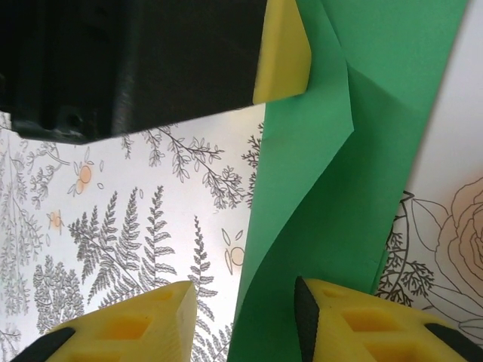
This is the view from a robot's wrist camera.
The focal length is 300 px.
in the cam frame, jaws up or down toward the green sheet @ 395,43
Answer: up
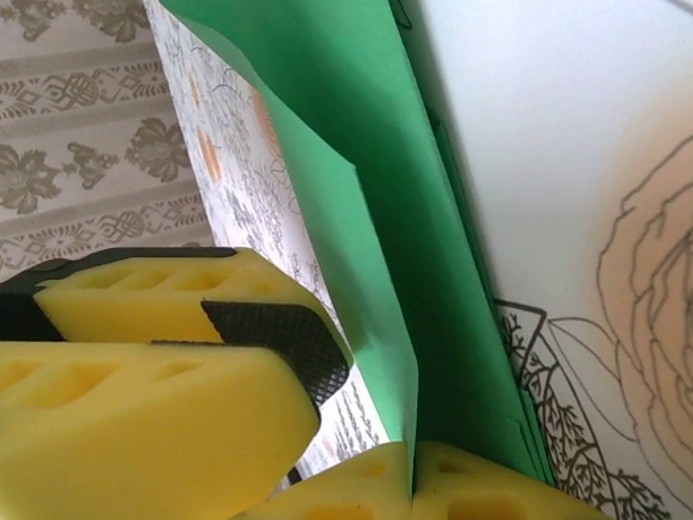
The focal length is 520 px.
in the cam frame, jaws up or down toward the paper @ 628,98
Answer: up
